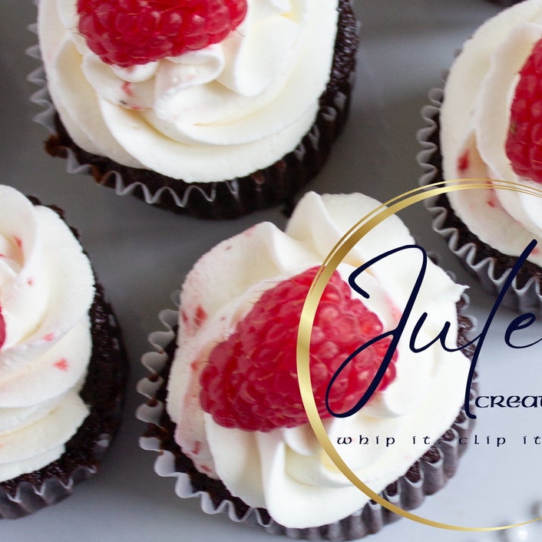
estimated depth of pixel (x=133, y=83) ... 29.3 cm.
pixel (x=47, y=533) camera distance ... 30.4 cm.
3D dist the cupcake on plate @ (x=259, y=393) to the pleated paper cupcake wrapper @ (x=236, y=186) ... 5.5 cm.
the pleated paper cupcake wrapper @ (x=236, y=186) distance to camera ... 31.1 cm.
